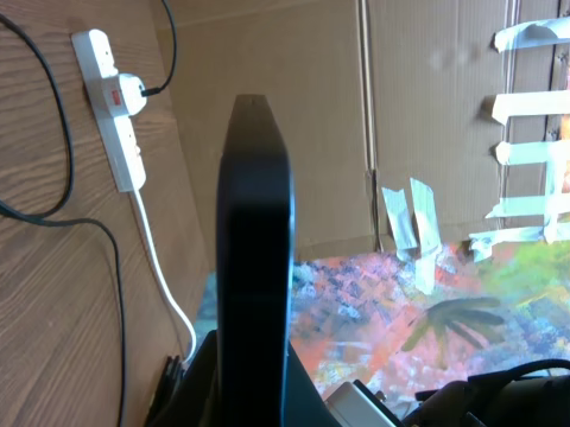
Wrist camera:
Give the 3D distance separating pixel (445, 278) and pixel (70, 131). Reply in plain English.

~954 mm

Guess how far pixel (163, 71) is from the lens. Reply in plain English.

Around 819 mm.

Depth of pixel (504, 408) from the viewer? Reply in plain English.

I'd say 217 mm.

How far away from the viewer does pixel (114, 77) sit? Reply in plain English.

Depth: 453 mm.

